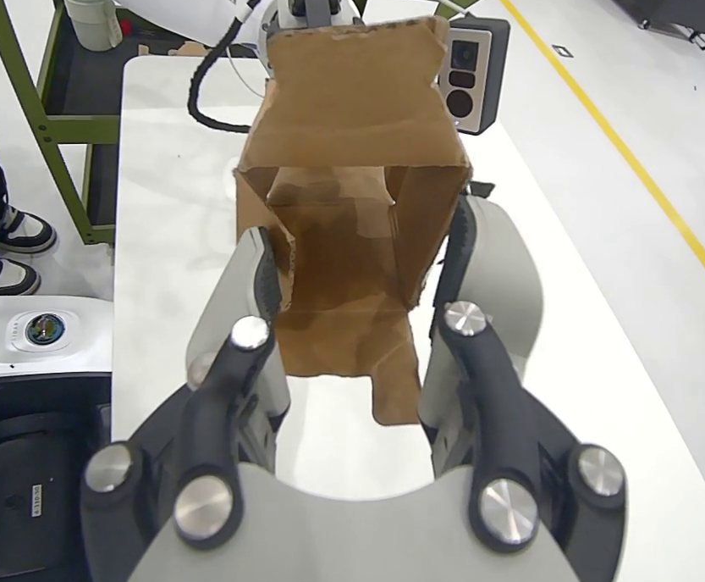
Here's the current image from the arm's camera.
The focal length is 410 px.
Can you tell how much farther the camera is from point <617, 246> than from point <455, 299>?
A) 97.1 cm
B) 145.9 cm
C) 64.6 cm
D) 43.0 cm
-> B
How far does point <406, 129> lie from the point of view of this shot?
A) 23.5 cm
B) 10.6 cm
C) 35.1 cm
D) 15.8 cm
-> B
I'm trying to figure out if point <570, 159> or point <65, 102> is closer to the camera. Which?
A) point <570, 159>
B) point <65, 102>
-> B
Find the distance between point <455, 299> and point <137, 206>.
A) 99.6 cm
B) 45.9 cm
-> B
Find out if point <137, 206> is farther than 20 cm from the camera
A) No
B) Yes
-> B
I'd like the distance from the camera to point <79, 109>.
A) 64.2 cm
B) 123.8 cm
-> A
